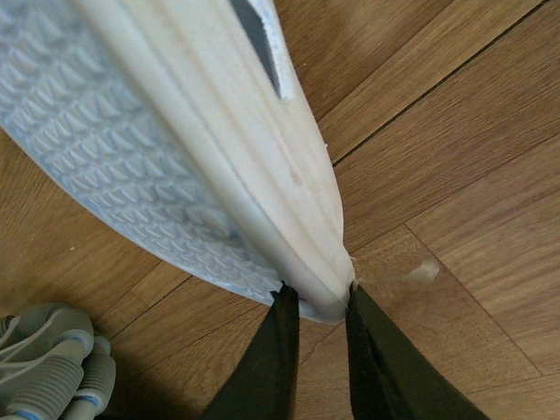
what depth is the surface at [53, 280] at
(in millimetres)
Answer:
about 255 millimetres
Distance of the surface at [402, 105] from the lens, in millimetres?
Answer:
about 127 millimetres
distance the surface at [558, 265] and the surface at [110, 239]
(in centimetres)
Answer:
about 21.9 centimetres
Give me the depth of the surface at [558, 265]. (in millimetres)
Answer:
about 140 millimetres
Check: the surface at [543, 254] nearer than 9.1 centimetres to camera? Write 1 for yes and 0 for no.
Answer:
0
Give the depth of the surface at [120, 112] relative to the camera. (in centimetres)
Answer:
about 8.7 centimetres
